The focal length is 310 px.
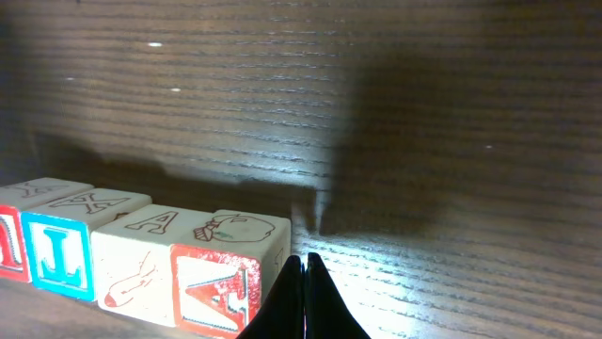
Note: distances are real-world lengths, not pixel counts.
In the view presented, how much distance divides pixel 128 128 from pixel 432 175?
11.4cm

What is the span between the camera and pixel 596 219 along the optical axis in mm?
86

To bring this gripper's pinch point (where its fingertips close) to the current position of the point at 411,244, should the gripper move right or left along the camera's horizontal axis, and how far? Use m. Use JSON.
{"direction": "right", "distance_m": 0.038}

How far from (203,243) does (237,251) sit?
0.040ft

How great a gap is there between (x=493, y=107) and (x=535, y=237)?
0.136 ft

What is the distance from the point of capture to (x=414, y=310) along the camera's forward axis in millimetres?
106

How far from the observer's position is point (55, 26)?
0.12 metres

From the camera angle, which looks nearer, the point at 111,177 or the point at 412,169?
the point at 412,169

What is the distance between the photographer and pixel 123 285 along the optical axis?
9.9 cm

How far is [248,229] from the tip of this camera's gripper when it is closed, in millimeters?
23

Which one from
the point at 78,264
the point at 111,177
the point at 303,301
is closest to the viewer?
the point at 303,301

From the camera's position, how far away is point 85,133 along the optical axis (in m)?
0.13

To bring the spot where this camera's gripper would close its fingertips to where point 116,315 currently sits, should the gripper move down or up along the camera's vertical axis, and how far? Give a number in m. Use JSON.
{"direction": "down", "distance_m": 0.037}

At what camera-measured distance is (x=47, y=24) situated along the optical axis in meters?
0.12

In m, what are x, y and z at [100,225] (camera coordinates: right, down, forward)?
(-0.068, 0.020, 0.103)

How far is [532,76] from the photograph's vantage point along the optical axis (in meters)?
0.08

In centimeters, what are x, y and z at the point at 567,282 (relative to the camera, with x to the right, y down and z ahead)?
(8.1, 3.4, 9.1)

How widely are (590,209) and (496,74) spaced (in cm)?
4.7

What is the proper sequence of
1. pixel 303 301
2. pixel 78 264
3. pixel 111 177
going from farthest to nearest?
1. pixel 111 177
2. pixel 78 264
3. pixel 303 301

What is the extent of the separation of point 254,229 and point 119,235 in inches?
1.67

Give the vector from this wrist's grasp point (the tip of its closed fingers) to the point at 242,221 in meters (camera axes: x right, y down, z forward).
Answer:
(-0.019, -0.016, 0.013)

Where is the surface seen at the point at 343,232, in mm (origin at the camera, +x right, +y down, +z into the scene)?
(16, 22, 107)

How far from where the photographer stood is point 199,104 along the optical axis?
11.1 cm

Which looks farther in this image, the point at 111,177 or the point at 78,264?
the point at 111,177

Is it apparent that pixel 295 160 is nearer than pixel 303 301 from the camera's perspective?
No

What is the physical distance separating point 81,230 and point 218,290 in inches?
2.01

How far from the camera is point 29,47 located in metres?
0.13
